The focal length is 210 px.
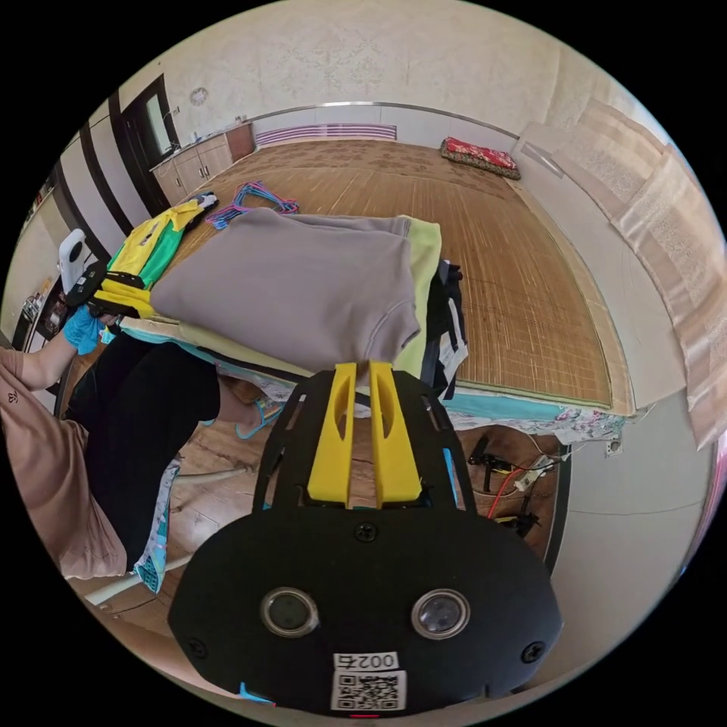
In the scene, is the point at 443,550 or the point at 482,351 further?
the point at 482,351

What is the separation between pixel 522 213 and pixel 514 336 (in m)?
1.00

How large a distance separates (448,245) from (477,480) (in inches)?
43.28

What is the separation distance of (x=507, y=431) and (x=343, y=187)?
5.021 ft

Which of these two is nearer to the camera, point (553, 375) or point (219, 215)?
point (553, 375)

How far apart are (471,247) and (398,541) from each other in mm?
831

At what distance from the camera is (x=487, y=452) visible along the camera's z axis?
3.148 feet

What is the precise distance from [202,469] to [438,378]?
4.558 ft

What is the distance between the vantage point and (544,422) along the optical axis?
57.2 cm

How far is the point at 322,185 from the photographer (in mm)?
819

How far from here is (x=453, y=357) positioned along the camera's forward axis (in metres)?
0.41

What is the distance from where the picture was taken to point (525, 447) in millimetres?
975

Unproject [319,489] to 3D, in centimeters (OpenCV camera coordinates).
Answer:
(-1.5, 3.9, 6.0)

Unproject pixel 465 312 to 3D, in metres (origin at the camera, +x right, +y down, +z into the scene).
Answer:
(0.265, -0.146, 0.511)

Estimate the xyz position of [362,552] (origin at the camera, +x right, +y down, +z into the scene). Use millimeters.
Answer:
(-1, 45, 40)

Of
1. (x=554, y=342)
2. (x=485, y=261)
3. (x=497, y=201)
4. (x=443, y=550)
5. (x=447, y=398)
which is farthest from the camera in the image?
(x=497, y=201)

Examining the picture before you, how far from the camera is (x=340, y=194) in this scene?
766 millimetres

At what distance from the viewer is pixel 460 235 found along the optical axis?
648mm

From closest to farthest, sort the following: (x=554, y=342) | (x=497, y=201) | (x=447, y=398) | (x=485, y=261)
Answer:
(x=447, y=398)
(x=554, y=342)
(x=485, y=261)
(x=497, y=201)

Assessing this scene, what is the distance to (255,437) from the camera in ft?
3.38

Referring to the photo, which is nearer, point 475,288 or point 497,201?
point 475,288

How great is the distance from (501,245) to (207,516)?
80.47 inches

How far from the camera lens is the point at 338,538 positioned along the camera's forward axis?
0.142 feet
